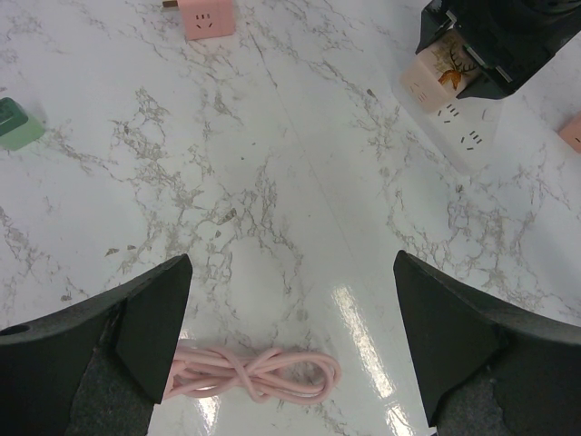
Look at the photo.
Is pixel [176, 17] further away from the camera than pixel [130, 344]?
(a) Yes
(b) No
(a) Yes
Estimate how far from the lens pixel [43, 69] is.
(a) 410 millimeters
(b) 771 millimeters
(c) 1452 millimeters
(a) 410 millimeters
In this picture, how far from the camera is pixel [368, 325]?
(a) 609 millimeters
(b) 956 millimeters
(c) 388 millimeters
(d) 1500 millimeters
(c) 388 millimeters
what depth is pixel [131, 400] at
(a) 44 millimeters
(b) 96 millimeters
(b) 96 millimeters
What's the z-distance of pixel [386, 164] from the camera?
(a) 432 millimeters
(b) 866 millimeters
(a) 432 millimeters
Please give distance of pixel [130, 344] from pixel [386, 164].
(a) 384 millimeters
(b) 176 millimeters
(a) 384 millimeters
